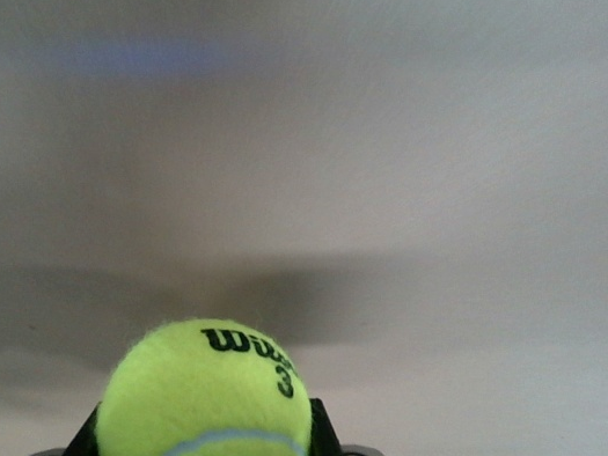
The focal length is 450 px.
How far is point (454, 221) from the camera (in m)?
0.150
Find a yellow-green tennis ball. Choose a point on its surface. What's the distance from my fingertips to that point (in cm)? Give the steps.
Where the fingertips would meet: pixel (210, 418), depth ≈ 16.4 cm
Yellow-green tennis ball: pixel (205, 418), depth ≈ 12.3 cm
Forward = object depth - fingertip depth = 12.3 - 16.4 = -4.1 cm
Right of the fingertips ≈ 0.1 cm
Down from the fingertips ≈ -1.5 cm
Distance = sqrt(forward^2 + right^2 + down^2) = sqrt((-4.1)^2 + 0.1^2 + (-1.5)^2) = 4.4 cm
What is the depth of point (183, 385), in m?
0.126
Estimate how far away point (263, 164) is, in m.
0.136
